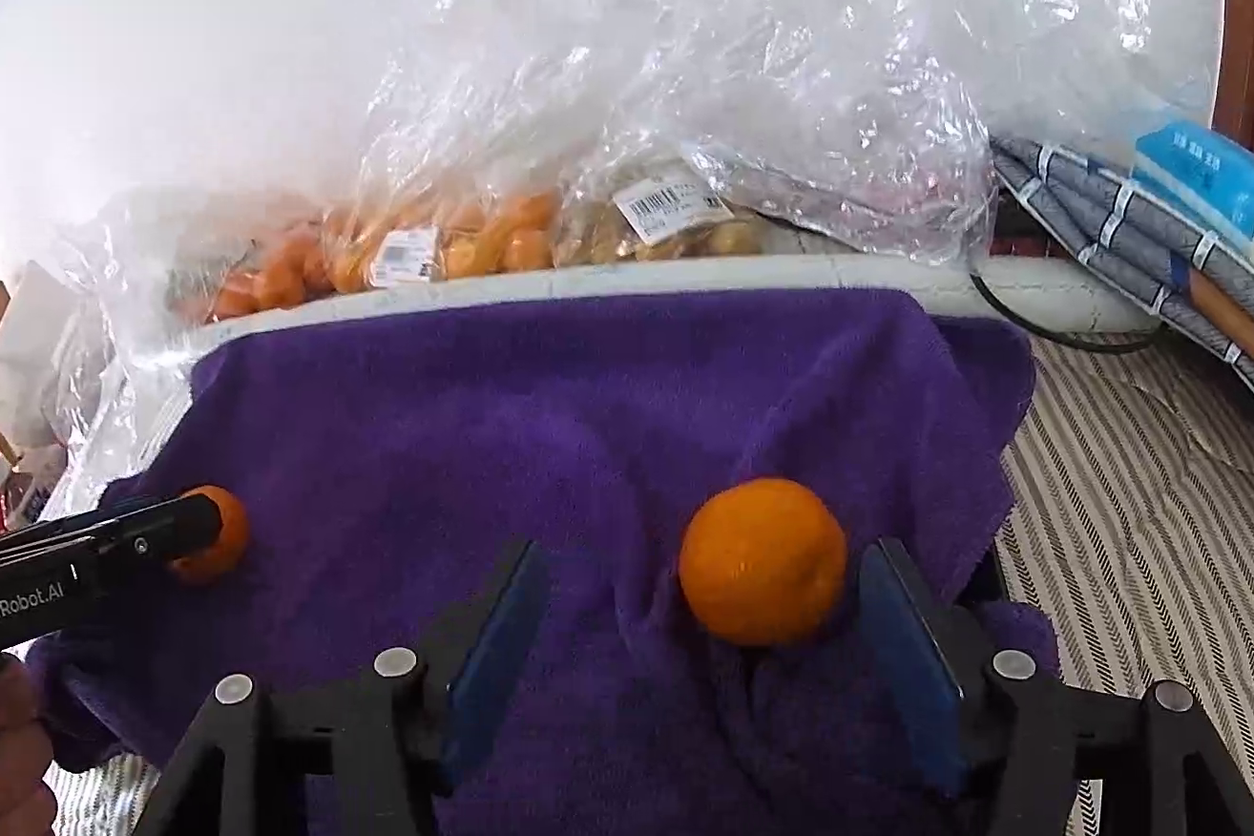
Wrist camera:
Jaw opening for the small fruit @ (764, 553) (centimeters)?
4.3 cm

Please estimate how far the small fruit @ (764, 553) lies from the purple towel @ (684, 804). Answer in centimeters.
6.8 cm

